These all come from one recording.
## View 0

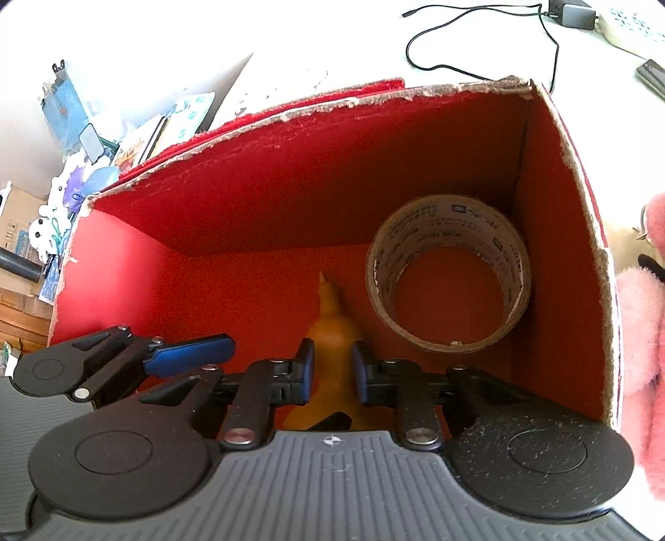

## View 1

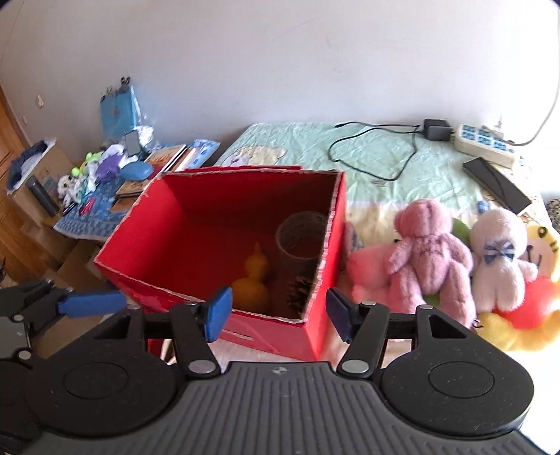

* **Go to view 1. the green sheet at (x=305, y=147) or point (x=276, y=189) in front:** Point (x=276, y=189)
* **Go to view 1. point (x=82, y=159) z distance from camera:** 1250 mm
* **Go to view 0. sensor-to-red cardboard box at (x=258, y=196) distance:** 171 mm
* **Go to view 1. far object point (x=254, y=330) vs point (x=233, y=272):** Point (x=233, y=272)
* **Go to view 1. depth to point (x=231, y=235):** 441 mm
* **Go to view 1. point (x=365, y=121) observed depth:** 618 mm
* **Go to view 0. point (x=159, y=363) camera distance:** 139 mm
